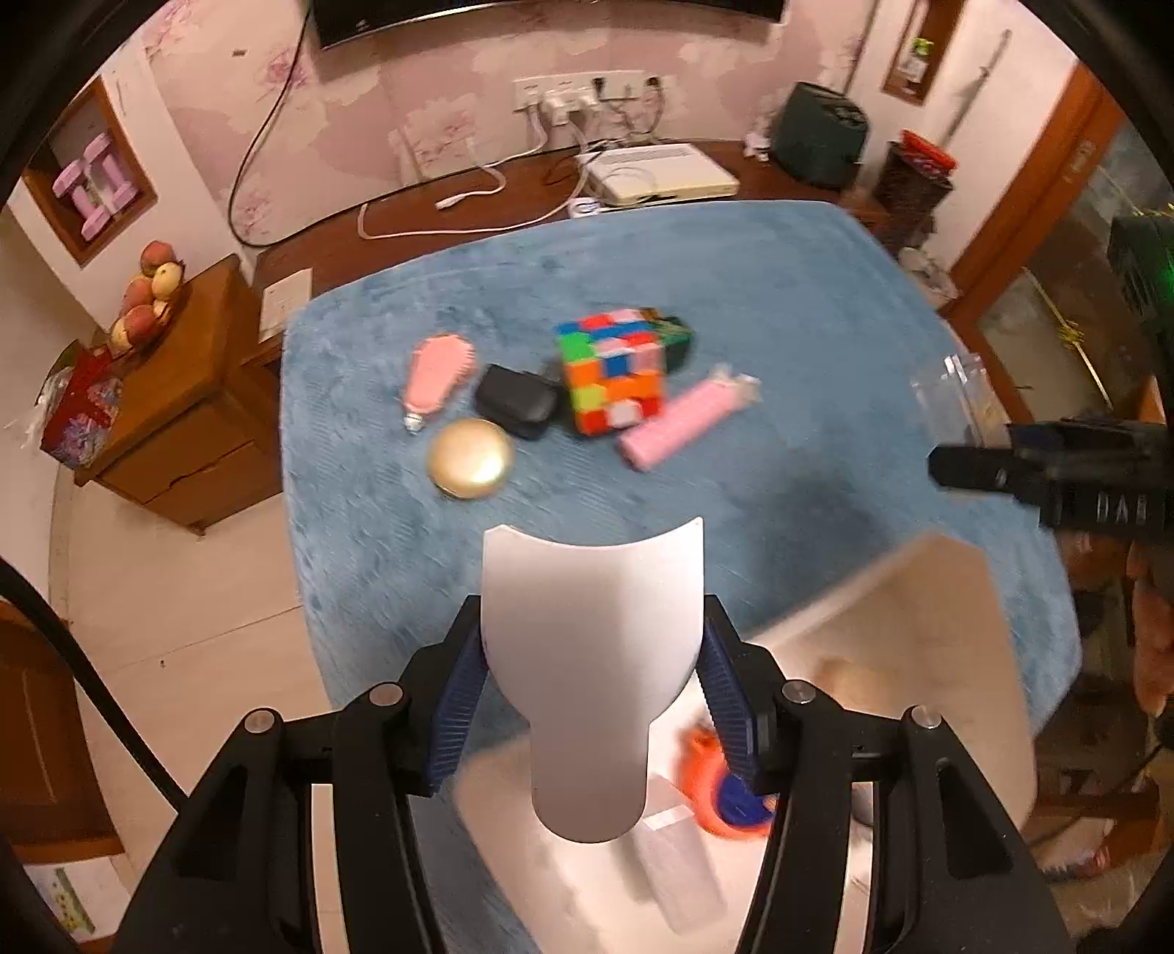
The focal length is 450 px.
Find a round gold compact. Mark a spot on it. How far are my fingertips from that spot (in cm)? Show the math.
Where the fingertips would meet: at (588, 608), depth ≈ 13.1 cm
Round gold compact: at (472, 459), depth ≈ 27.4 cm
Forward = object depth - fingertip depth = 27.4 - 13.1 = 14.3 cm
Right of the fingertips ≈ -7.3 cm
Down from the fingertips ≈ -5.4 cm
Total distance = sqrt(forward^2 + right^2 + down^2) = sqrt(14.3^2 + (-7.3)^2 + (-5.4)^2) = 16.9 cm
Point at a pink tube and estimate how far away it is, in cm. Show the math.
Location: (676, 429)
Edge pixels: (677, 396), (702, 434)
Apparent size = sqrt((702 - 677)^2 + (434 - 396)^2) = 45 px
Actual size ≈ 3.0 cm
Distance from the camera = focal length * actual size / apparent size = 450 * 3.0 / 45 = 30.0 cm
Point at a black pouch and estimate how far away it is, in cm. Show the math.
Location: (517, 403)
Edge pixels: (503, 428), (530, 372)
Apparent size = sqrt((530 - 503)^2 + (428 - 372)^2) = 62 px
Actual size ≈ 4.1 cm
Distance from the camera = focal length * actual size / apparent size = 450 * 4.1 / 62 = 29.8 cm
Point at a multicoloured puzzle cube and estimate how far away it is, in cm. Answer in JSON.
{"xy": [613, 370], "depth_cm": 25.4}
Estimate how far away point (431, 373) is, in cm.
29.8
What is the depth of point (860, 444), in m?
0.310
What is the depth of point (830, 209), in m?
0.425
